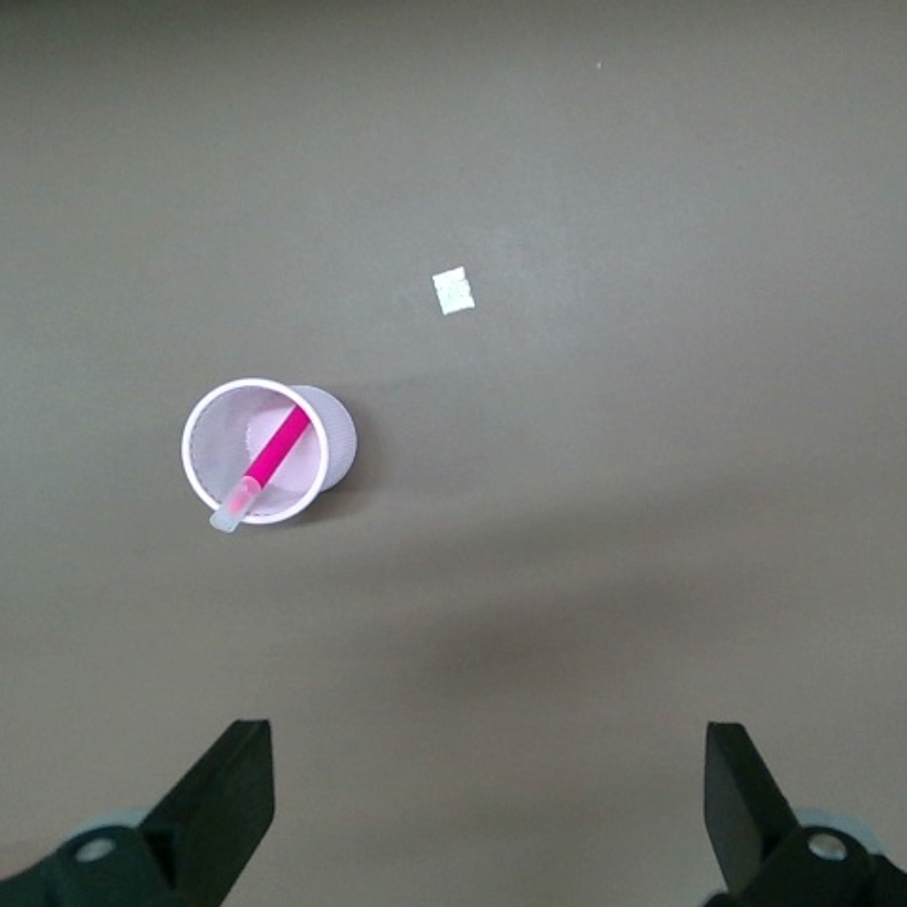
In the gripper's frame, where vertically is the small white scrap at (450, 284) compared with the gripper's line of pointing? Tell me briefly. Should be 6.2 inches up.
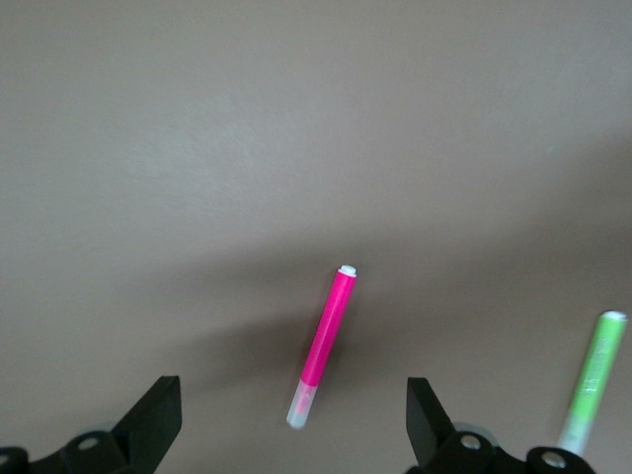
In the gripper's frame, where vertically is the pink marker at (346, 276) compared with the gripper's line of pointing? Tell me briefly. Should be 1.0 inches up.
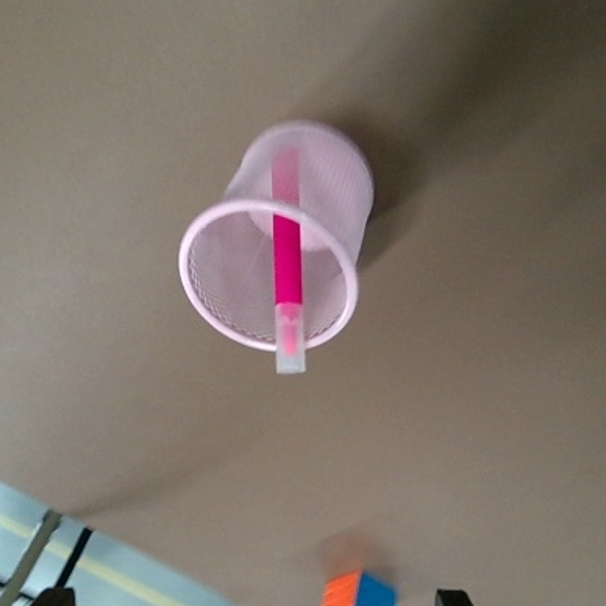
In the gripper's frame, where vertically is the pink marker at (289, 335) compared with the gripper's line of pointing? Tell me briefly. Should be 2.7 inches up.
